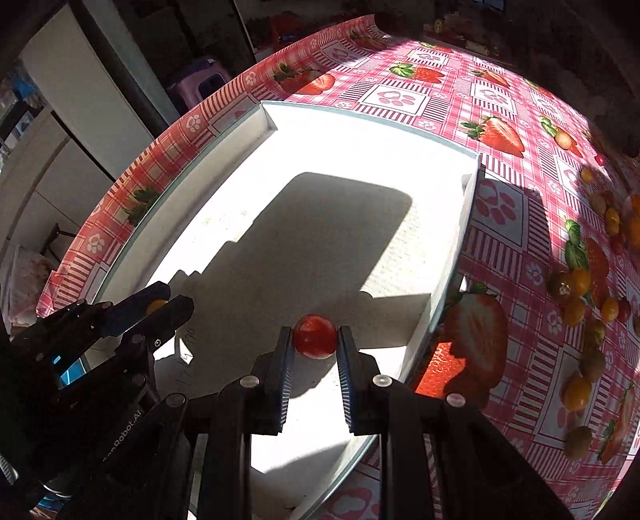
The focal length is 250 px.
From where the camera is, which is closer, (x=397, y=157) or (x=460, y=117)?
(x=397, y=157)

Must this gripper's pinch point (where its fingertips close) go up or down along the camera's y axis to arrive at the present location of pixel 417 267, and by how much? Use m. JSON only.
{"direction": "up", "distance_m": 0.040}

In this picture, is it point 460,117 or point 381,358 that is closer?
point 381,358

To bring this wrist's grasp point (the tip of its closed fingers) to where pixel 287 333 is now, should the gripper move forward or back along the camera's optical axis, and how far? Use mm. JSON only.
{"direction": "back", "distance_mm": 19}

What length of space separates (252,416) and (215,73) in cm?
146.9

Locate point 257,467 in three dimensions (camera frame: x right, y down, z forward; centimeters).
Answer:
(-3.4, 11.5, 10.9)

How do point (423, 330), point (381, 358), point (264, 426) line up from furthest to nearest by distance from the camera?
point (381, 358), point (423, 330), point (264, 426)

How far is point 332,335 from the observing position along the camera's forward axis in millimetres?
114

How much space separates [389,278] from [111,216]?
23.6 cm

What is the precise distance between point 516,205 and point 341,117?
6.54 inches

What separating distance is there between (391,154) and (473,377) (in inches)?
6.79

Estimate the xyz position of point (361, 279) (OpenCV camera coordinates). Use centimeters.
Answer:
(2.8, 0.4, 14.5)

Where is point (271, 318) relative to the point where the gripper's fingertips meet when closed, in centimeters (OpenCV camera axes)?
(-2.6, -0.9, 1.5)

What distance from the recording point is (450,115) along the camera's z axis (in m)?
0.20

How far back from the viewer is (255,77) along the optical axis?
0.22 meters

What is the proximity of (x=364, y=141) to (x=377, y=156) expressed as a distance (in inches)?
0.67

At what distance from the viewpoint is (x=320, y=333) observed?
11.2cm

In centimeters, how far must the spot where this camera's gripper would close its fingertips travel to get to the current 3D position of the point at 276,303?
3.5

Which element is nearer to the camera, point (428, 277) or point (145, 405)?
point (145, 405)

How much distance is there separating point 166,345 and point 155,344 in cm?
4.2

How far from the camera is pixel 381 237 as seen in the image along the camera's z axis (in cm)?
15.4

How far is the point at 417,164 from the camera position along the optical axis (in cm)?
16.9

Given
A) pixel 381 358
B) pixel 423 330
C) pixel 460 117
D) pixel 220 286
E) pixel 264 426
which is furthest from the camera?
pixel 460 117

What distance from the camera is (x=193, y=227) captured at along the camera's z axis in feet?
0.61

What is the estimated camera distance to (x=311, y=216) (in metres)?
0.17

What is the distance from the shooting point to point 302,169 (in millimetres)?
190

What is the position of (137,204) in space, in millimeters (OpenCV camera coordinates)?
(-166, -65, 183)
